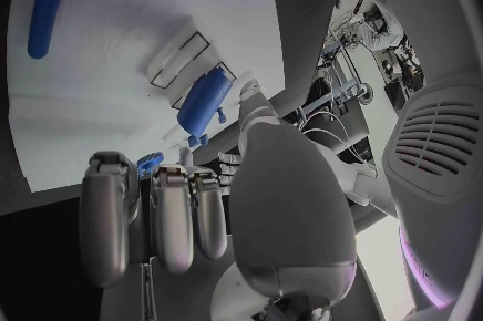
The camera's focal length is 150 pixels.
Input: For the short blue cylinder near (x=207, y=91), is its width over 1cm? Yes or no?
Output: Yes.
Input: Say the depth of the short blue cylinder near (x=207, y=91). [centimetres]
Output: 13cm.
